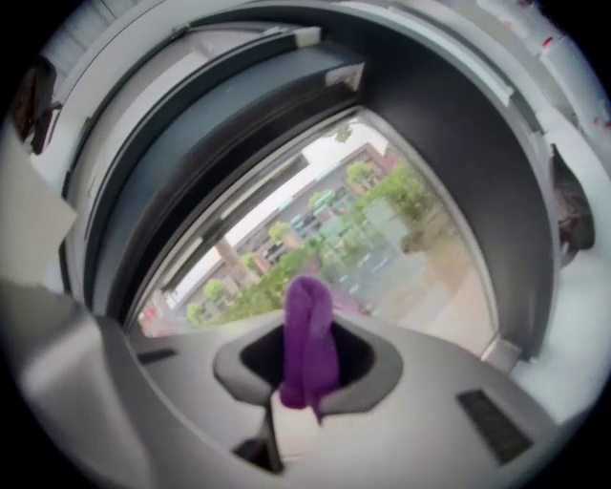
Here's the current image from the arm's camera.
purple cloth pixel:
column 311, row 344
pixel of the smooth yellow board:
no smooth yellow board in this image
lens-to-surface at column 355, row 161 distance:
16 centimeters
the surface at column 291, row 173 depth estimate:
16 centimeters
